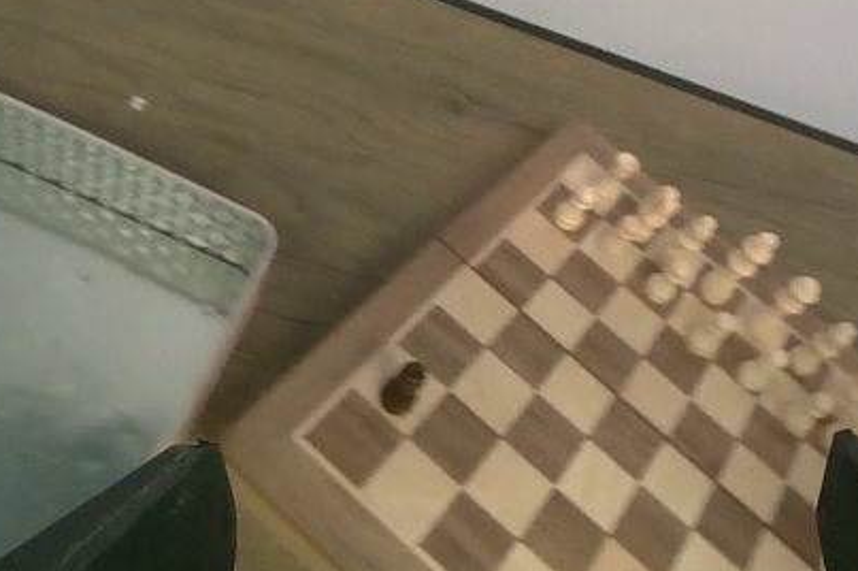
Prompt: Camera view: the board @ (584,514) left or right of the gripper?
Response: Right

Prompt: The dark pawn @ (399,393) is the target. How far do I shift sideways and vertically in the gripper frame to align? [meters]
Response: 0.052 meters left / 0.148 meters down

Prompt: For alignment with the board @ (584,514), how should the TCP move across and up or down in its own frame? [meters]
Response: 0.025 meters right / 0.205 meters down

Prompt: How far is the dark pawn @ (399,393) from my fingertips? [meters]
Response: 0.256 meters

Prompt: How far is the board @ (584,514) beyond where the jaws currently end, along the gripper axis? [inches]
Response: 7.6 inches

